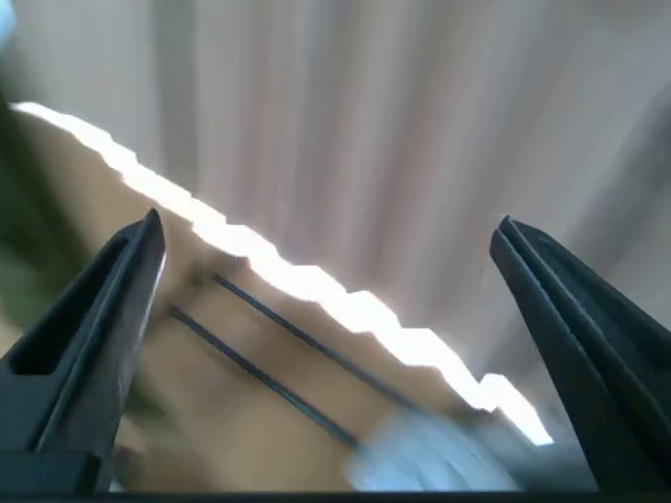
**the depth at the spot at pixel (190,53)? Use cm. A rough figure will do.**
About 104 centimeters.

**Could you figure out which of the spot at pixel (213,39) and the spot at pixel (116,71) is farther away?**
The spot at pixel (116,71).

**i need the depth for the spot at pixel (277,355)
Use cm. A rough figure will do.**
About 109 centimeters.

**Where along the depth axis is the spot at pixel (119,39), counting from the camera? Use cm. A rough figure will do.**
About 114 centimeters.

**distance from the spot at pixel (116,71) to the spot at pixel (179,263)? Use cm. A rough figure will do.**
About 57 centimeters.

